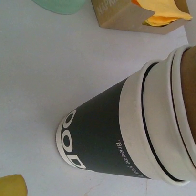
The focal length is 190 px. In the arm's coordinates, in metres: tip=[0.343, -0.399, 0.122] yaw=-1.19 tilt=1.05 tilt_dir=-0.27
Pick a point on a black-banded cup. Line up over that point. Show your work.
Black-banded cup: pixel (102, 138)
Where the gripper would land: (34, 180)
Gap right in the image ≈ 0.005 m
Gap up in the image ≈ 0.026 m
Image right, in the arm's axes = (cos(yaw), sin(yaw)) = (cos(-1.19), sin(-1.19)) = (0.372, -0.928)
Image up, in the arm's axes = (-sin(yaw), cos(yaw)) = (0.928, 0.372)
Move = gap right × image right + gap up × image up = 0.005 × (0.372, -0.928) + 0.026 × (0.928, 0.372) = (0.026, 0.005) m
Target = tip + move = (0.343, -0.399) + (0.026, 0.005) = (0.369, -0.394) m
Distance to move = √(0.026² + 0.005²) = 0.026 m
Lined up before the move (within 0.02 m)? 0.026 ≥ 0.02, so no
